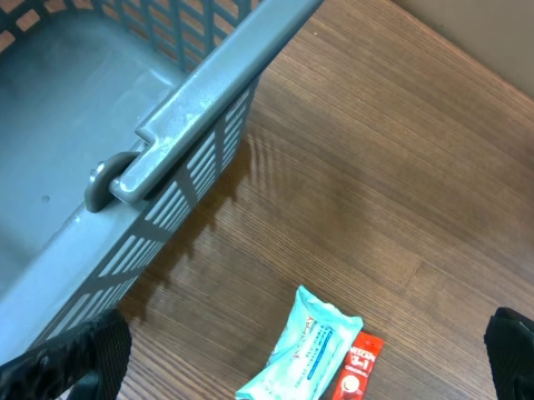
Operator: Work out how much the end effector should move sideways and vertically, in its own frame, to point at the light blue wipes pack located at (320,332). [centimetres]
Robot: right 1 centimetre and down 21 centimetres
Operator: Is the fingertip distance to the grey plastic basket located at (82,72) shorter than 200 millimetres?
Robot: no
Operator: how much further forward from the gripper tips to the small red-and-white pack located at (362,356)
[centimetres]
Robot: 20 centimetres
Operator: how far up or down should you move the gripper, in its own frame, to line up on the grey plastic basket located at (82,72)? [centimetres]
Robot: up 3 centimetres
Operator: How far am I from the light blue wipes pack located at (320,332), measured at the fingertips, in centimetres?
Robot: 29 centimetres
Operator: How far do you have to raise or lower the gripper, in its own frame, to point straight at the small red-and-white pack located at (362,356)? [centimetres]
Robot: down 24 centimetres
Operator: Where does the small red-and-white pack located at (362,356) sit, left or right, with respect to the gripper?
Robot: right
